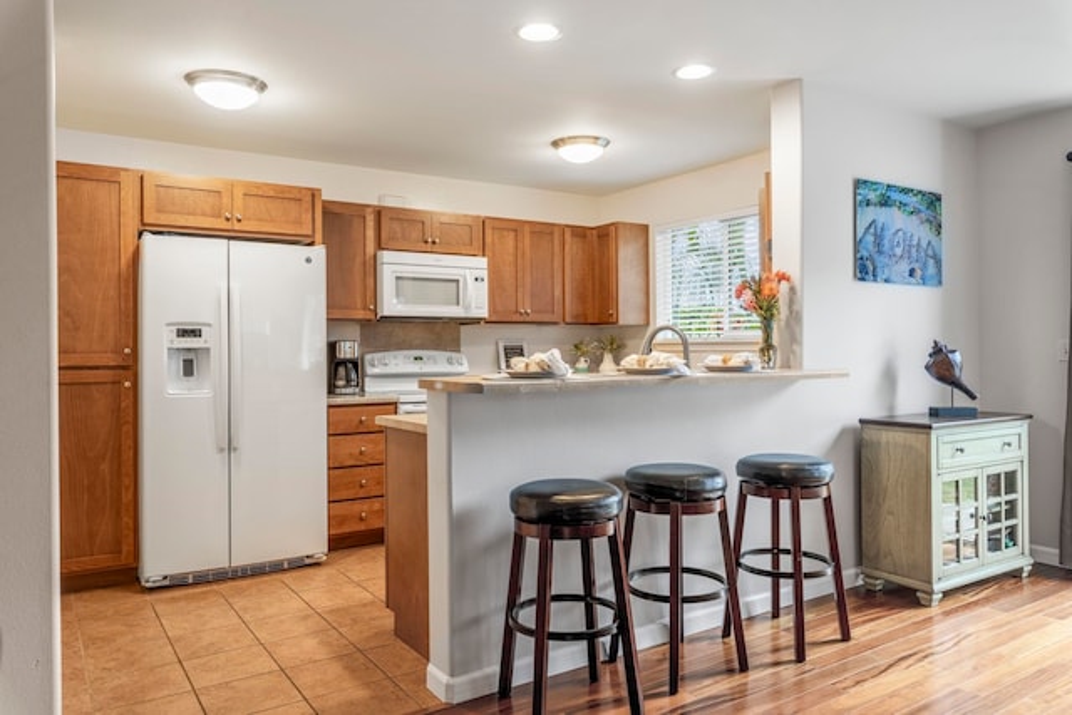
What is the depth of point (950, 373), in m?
3.771
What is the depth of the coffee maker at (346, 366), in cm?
493.8
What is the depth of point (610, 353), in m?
6.141
